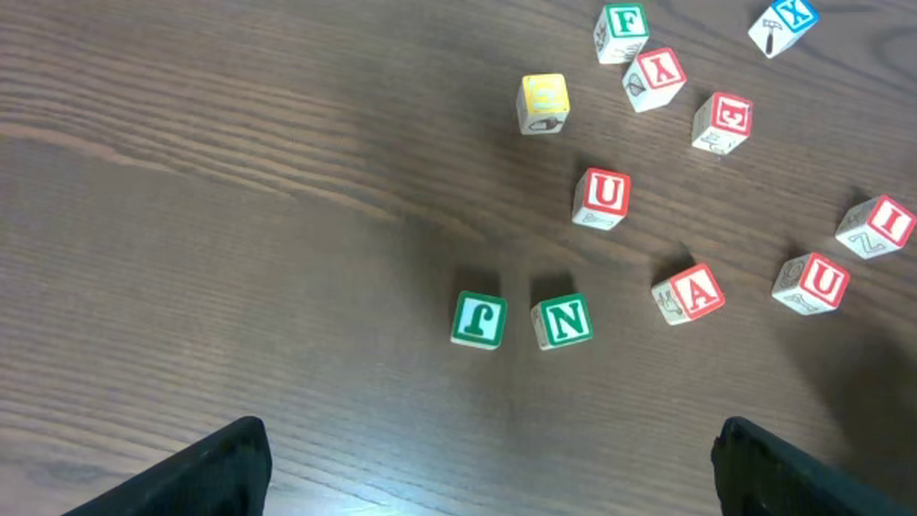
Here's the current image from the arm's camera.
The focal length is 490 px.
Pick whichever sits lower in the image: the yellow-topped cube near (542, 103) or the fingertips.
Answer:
In the image, the fingertips appear lower than the yellow-topped cube near (542, 103).
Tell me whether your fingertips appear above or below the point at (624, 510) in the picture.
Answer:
In the picture, the fingertips are above the point at (624, 510).
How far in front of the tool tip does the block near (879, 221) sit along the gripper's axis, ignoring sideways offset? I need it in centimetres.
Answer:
The block near (879, 221): 25.5 centimetres.
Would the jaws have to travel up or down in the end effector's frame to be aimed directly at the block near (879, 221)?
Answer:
It's down.
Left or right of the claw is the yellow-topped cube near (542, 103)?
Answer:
Right, that's it.
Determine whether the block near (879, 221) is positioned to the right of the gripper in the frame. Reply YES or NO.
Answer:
YES
